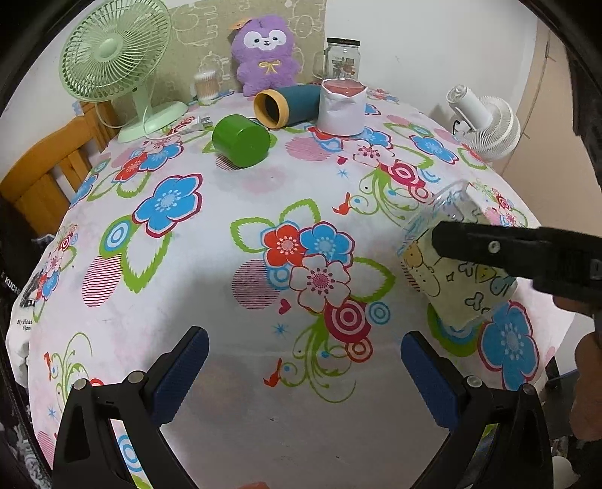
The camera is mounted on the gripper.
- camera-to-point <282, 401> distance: 11.6 centimeters
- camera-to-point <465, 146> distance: 32.0 centimeters
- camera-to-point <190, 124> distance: 29.2 centimeters
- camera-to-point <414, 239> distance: 13.9 centimeters
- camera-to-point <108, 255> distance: 16.9 centimeters
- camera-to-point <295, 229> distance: 18.5 centimeters
